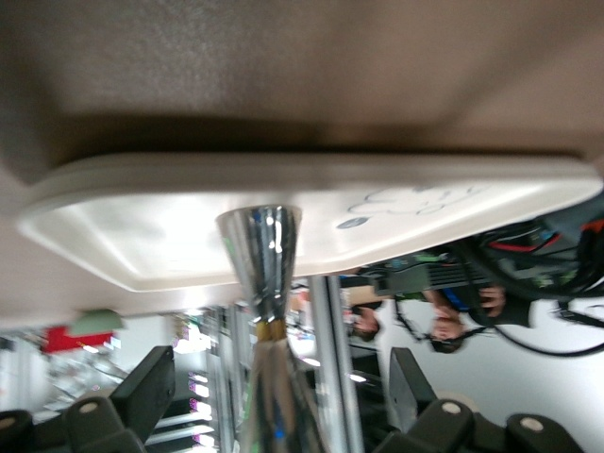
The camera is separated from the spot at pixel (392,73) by 3.0 in.
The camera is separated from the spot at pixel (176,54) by 2.4 in.
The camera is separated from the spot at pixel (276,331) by 6.1 in.
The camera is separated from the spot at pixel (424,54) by 2.8 in.
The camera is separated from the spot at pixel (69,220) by 4.5 in.
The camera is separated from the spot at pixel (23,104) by 2.8 in.
